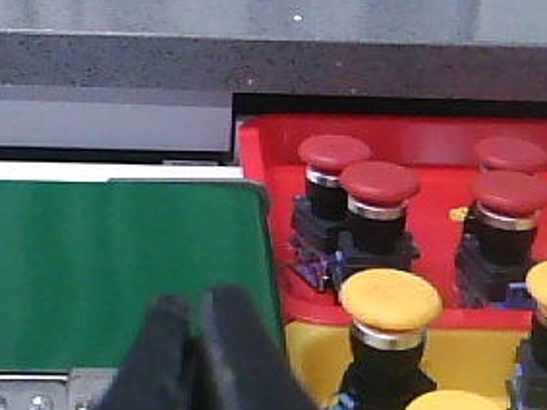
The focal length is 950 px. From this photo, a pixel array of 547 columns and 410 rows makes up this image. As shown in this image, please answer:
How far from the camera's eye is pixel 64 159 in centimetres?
65.7

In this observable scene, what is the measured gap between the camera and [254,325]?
104 millimetres

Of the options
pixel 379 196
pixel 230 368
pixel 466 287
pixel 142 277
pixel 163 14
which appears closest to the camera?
pixel 230 368

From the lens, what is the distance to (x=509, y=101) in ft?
2.16

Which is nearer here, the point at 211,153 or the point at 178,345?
the point at 178,345

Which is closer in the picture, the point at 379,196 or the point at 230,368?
the point at 230,368

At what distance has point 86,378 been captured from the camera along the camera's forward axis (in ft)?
1.08

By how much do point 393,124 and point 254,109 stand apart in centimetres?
9.5

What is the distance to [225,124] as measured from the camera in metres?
0.65

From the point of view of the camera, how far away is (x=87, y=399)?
1.085ft

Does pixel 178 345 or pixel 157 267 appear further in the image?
pixel 157 267

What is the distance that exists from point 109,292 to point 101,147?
29.0 centimetres

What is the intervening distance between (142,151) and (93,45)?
0.09 meters

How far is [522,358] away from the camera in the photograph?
1.348 ft

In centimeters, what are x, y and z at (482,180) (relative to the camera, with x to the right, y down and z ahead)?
(9.9, -1.2, 46.8)

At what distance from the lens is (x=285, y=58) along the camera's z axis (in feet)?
2.02

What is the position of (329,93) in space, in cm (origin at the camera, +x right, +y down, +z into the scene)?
(3.7, -7.3, 62.9)

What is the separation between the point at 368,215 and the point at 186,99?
0.721 ft

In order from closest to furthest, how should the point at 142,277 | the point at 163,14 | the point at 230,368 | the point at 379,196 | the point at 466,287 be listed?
the point at 230,368
the point at 142,277
the point at 379,196
the point at 466,287
the point at 163,14

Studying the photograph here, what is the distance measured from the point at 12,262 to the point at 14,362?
0.231 feet

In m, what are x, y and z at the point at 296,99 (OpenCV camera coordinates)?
(0.016, -0.072, 0.651)

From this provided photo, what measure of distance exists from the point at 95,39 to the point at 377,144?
0.20 metres

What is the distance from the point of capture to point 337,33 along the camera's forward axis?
0.63 m
